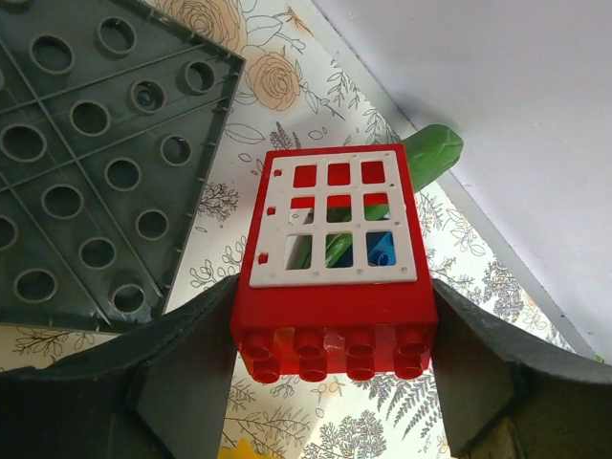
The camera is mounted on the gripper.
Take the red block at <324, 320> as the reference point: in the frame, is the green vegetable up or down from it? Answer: up
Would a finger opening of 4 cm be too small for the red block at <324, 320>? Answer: yes
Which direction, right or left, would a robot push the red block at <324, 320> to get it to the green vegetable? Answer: right
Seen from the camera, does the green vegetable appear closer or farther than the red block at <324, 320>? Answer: farther
